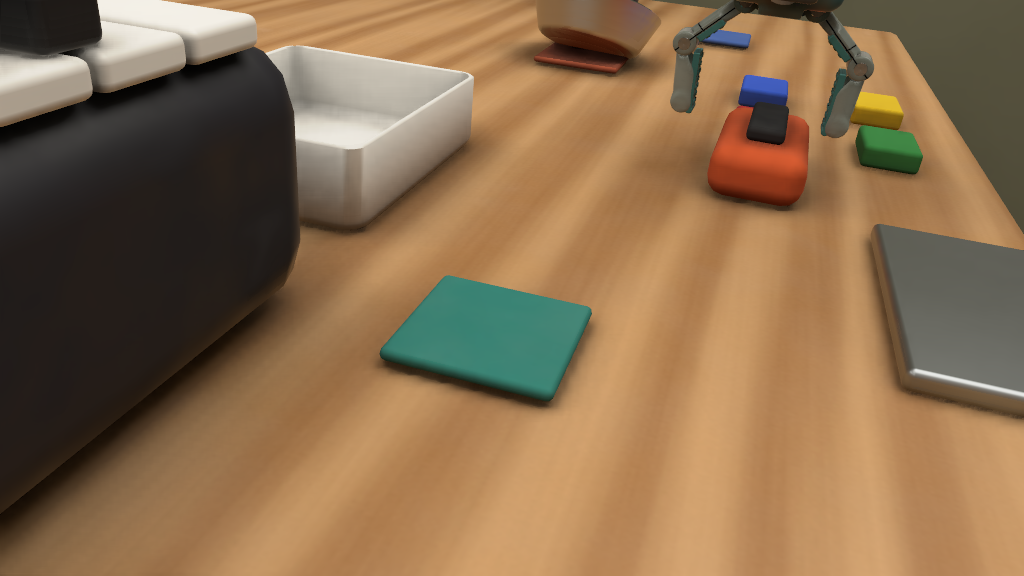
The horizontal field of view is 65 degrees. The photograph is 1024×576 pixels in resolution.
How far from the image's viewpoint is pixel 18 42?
17.5cm

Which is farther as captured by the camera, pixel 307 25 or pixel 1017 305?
pixel 307 25

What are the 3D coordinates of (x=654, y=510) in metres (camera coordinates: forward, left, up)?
(0.218, -0.039, -0.060)

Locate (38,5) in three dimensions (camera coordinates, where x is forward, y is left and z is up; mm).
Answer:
(171, 101, 60)

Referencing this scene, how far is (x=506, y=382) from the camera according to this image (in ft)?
0.832

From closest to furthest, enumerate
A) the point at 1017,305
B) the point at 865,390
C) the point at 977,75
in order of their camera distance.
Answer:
the point at 865,390 → the point at 1017,305 → the point at 977,75

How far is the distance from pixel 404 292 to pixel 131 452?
4.66 inches

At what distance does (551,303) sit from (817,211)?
0.647 feet

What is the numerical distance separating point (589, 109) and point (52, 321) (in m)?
0.429

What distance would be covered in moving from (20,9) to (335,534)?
5.46 inches

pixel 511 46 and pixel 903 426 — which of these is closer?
pixel 903 426

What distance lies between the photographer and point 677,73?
44.7cm

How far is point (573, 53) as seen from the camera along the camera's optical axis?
2.220 ft

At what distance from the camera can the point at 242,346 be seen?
0.270 metres

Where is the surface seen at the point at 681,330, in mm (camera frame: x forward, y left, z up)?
(303, -64, -16)

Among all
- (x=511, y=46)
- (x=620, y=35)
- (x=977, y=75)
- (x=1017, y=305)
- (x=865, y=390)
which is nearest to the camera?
(x=865, y=390)

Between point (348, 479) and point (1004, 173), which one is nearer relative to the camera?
point (348, 479)

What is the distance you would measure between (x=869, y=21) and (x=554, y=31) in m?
0.719

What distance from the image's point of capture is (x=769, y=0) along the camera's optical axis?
0.405m

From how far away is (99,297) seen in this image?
0.631 ft

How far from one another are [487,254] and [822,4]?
213mm

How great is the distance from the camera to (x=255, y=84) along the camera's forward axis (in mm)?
242

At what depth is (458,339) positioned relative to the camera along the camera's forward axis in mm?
272
